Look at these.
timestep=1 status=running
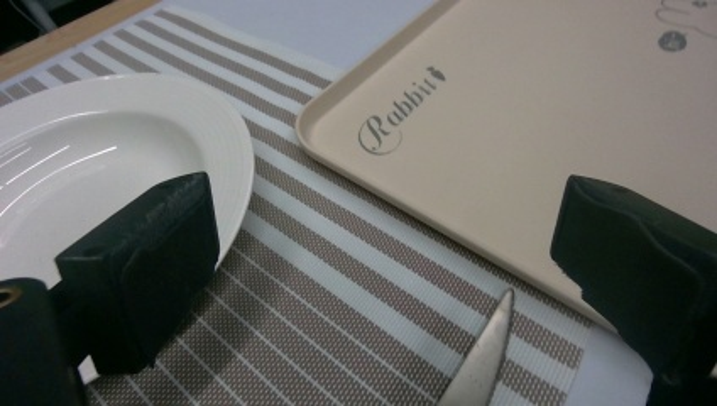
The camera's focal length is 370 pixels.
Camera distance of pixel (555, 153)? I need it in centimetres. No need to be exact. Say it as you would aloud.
twenty-three centimetres
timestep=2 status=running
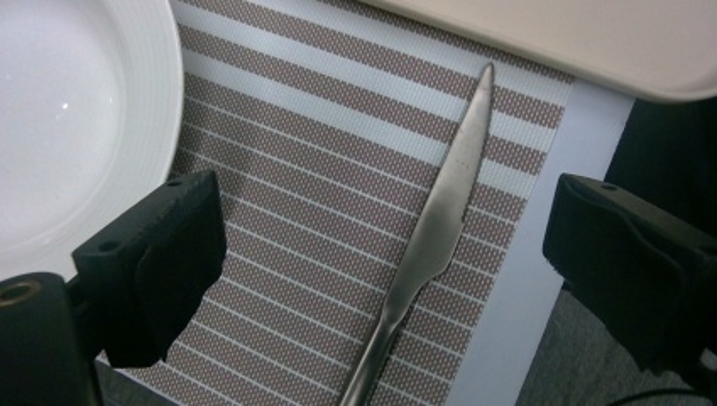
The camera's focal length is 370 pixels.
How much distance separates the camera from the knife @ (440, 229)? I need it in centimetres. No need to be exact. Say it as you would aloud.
seventeen centimetres
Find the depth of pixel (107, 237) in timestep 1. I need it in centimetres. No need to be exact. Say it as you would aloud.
six centimetres
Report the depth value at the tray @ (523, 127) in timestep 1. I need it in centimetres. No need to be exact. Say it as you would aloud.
twenty-five centimetres
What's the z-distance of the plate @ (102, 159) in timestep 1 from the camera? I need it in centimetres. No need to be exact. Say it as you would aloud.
twenty-five centimetres
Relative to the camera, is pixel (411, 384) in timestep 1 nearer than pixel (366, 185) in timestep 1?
yes
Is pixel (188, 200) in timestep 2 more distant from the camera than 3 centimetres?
yes
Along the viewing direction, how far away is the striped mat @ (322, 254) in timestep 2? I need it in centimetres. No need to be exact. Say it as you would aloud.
eighteen centimetres
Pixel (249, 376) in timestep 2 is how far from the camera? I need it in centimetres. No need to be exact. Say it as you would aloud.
eighteen centimetres
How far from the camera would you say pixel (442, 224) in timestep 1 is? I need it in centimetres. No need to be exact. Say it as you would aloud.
twenty centimetres
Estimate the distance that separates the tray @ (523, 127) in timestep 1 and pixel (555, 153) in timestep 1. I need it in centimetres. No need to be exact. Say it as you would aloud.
three centimetres
